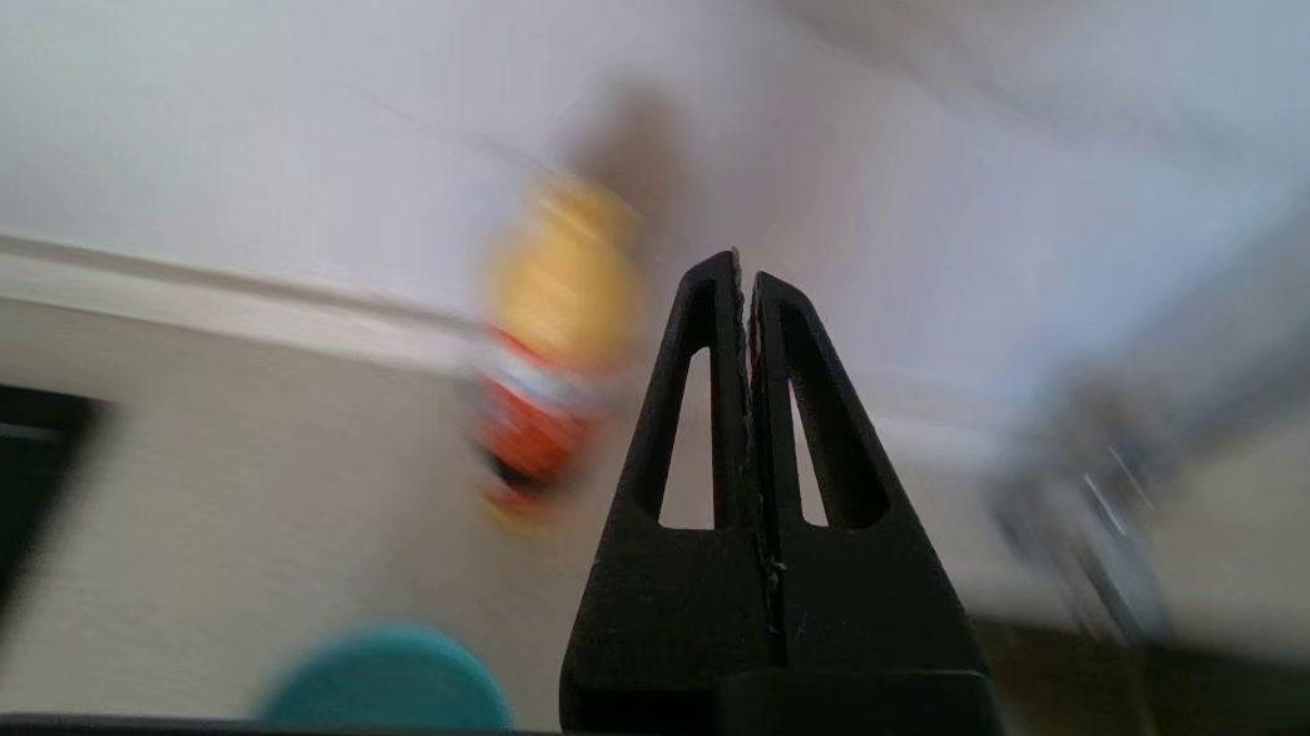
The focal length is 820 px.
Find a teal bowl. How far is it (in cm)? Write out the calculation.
Pixel: (386, 681)
Edges: (284, 675), (496, 678)
Apparent span = sqrt((496 - 284)^2 + (678 - 675)^2) = 212 px
Actual span ≈ 9.5 cm
Distance = focal length * actual span / apparent span = 820 * 9.5 / 212 = 36.7 cm
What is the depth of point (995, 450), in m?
0.499
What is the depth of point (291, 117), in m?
0.350
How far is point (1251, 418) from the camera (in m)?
0.433
